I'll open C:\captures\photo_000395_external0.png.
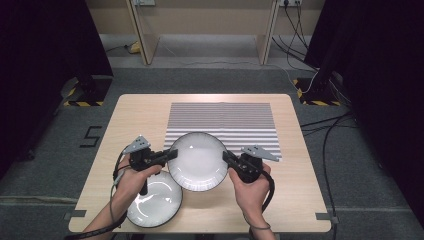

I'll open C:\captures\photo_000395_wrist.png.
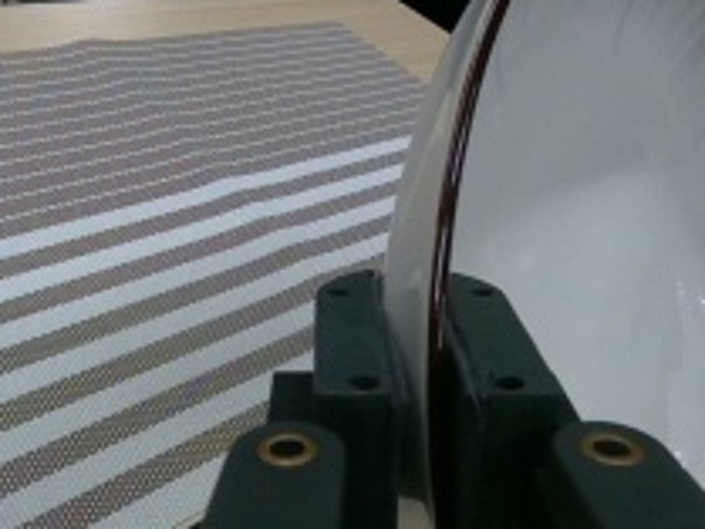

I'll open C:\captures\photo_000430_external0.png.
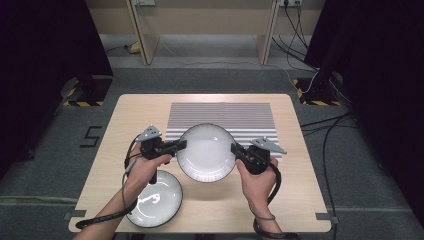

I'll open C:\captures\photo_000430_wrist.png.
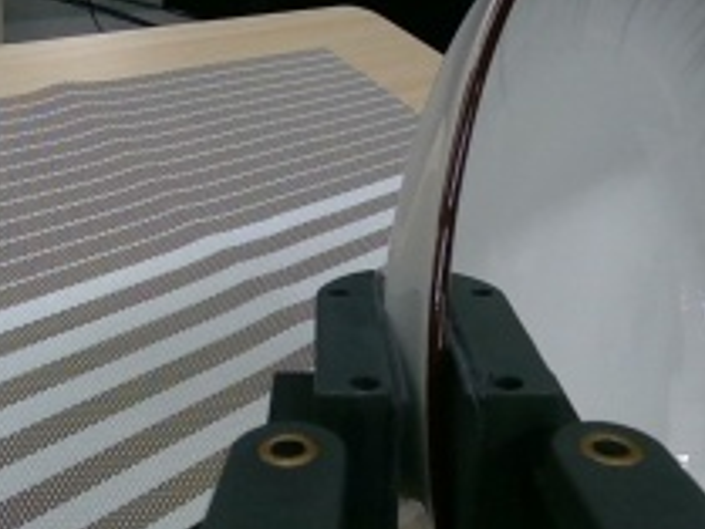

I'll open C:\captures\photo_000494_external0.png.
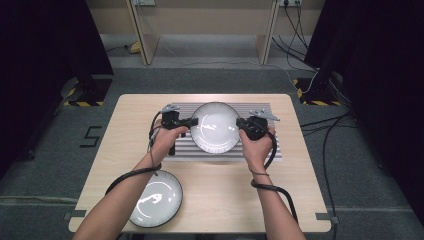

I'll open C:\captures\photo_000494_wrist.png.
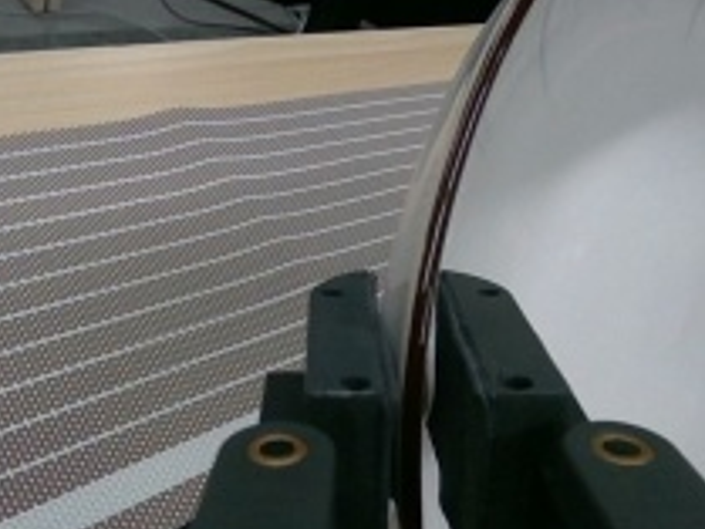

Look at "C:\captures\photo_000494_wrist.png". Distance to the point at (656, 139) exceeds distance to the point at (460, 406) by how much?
3.1 in.
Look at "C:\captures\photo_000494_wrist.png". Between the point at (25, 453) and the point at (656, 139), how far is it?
7.1 in.
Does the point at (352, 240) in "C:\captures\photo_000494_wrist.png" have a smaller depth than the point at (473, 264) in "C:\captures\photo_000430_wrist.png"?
No.
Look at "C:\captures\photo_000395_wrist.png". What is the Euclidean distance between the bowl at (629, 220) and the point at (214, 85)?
13.4 in.
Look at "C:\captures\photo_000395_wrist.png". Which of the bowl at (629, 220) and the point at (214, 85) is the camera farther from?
The point at (214, 85).
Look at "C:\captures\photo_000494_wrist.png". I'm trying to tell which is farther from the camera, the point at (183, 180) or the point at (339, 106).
The point at (339, 106).
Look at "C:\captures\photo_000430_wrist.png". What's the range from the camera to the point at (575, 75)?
5.5 in.
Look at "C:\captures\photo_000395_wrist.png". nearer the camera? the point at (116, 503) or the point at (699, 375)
The point at (699, 375).
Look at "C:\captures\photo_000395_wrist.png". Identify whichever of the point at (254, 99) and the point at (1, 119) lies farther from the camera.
The point at (254, 99).
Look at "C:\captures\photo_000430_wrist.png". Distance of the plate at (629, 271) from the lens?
6.6 in.
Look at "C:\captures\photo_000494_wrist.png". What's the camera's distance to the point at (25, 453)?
7.9 in.
